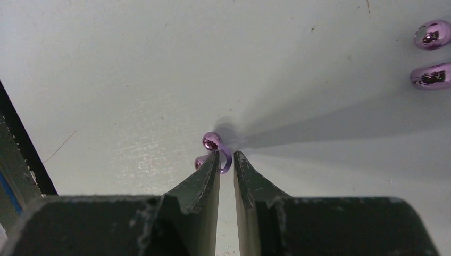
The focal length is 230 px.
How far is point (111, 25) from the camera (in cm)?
16.1
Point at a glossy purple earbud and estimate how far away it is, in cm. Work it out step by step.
Pixel: (433, 34)
Edges: (432, 21), (432, 49)
Span in pixels = 49 − 21 = 28 px
Physical span ≈ 1.2 cm
Distance = focal length × physical span ÷ span in pixels = 230 × 1.2 ÷ 28 = 9.9 cm
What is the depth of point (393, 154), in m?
0.126
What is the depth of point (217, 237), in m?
0.189
